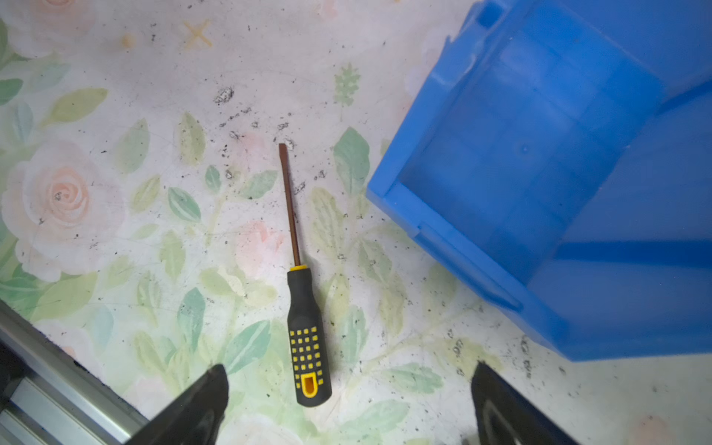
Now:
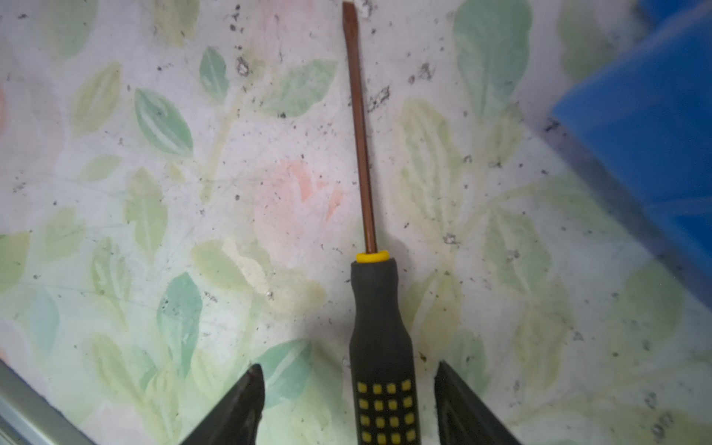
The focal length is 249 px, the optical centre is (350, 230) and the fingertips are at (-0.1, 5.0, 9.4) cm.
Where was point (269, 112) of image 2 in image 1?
[243, 196]
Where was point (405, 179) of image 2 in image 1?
[315, 227]
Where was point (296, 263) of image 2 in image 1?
[260, 276]
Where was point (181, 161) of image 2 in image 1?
[194, 224]
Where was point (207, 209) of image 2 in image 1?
[208, 250]
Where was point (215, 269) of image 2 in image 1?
[213, 284]
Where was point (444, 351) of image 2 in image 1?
[343, 318]
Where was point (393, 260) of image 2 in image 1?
[309, 269]
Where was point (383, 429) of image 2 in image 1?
[304, 362]
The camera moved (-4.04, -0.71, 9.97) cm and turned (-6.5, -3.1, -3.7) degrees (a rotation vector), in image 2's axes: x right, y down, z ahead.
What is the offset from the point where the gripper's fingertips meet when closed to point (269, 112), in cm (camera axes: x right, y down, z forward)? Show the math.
Match in image 1: (243, 196)
Lens distortion: small
With the camera's turn undone = (243, 196) rotated by (6.5, 3.1, 3.7) degrees = (260, 161)
Shift in y = 161 - 112 = 49 px
Pixels from centre = 161 - 230 = -69 px
Depth = (focal length * move down - pixels from centre * move ahead) / shift = (249 * (-0.71) - (-69) * 9.97) / 49 = (-176.79 - (-687.93)) / 49 = 511.14 / 49 = 10.4 cm
Right of the camera: about -3.4 cm
Down from the camera: about -4.6 cm
From the fingertips = (right, down, depth) - fingertips = (-3.4, -4.6, 10.4) - (-0.1, 5.0, 9.4) = (-3.3, -9.6, 1.0) cm
Between the fingers? no
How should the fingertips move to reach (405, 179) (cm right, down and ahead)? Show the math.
Match in image 1: (315, 227)
Lens distortion: small
With the camera's turn undone = (315, 227) rotated by (6.5, 3.1, 3.7) degrees = (330, 197)
Shift in x = 330 - 405 = -75 px
Pixels from centre = 330 - 350 = -20 px
Depth = (focal length * move right - pixels from centre * move ahead) / shift = (249 * (-4.04) - (-20) * 9.97) / (-75) = (-1005.96 - (-199.4)) / (-75) = -806.56 / (-75) = 10.8 cm
Right of the camera = (x - centre x) * depth / focal length = (405 - 350) * 10.8 / 249 = 2.4 cm
Down from the camera = (y - centre y) * depth / focal length = (179 - 230) * 10.8 / 249 = -2.2 cm
From the fingertips = (right, down, depth) - fingertips = (2.4, -2.2, 10.8) - (-0.1, 5.0, 9.4) = (2.5, -7.2, 1.4) cm
Between the fingers? no
